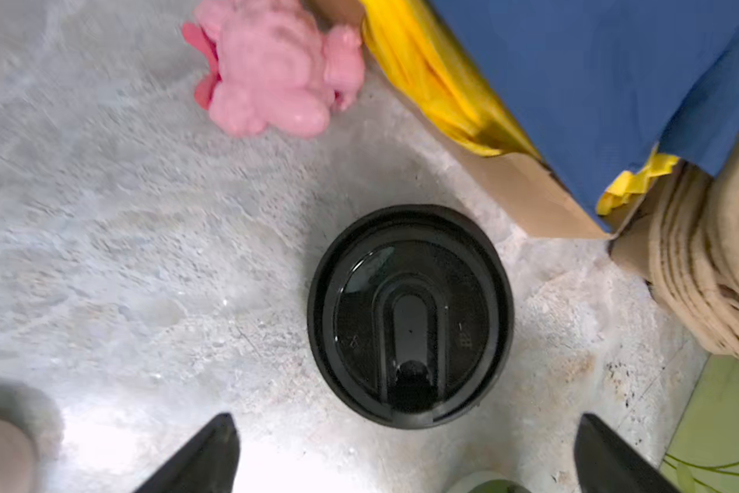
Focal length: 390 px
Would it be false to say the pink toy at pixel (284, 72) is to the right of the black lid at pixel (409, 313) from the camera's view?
Yes
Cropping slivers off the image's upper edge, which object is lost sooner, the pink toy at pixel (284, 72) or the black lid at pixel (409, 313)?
The pink toy
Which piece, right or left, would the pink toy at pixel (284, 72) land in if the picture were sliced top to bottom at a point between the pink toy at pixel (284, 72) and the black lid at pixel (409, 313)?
Left
